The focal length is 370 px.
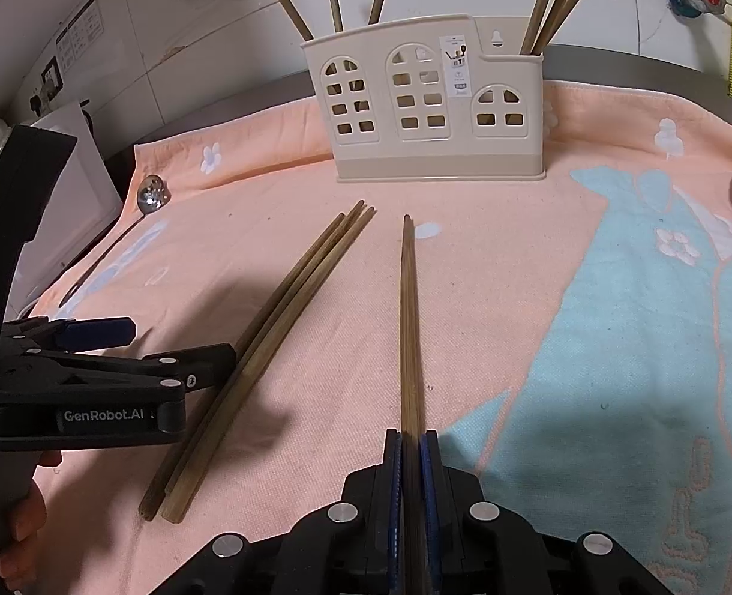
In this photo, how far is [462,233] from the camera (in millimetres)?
227

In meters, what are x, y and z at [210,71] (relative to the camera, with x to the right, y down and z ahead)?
(-0.228, -0.328, 0.423)

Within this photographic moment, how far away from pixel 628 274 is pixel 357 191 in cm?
22.7

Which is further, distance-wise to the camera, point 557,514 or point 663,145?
point 663,145

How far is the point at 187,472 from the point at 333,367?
81 mm

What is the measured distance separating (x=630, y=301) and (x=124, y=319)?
0.982ft

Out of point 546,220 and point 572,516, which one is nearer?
point 572,516

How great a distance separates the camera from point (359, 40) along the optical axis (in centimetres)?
24.2

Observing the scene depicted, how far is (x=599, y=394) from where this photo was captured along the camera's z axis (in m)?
0.118

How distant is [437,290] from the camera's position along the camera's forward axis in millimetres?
188

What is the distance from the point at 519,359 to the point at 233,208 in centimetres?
32.8

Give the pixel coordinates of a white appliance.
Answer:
(71, 193)

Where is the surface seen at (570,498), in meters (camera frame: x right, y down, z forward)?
(0.065, 0.063, 0.092)

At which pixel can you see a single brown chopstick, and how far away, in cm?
[408, 325], 16.9 cm

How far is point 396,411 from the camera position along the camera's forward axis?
0.136 metres

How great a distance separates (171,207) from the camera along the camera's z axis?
0.473 meters

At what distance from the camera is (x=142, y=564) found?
0.101 meters

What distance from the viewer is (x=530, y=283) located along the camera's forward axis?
0.177m

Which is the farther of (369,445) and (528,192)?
(528,192)

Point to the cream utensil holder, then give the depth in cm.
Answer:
(430, 114), 26.8 cm
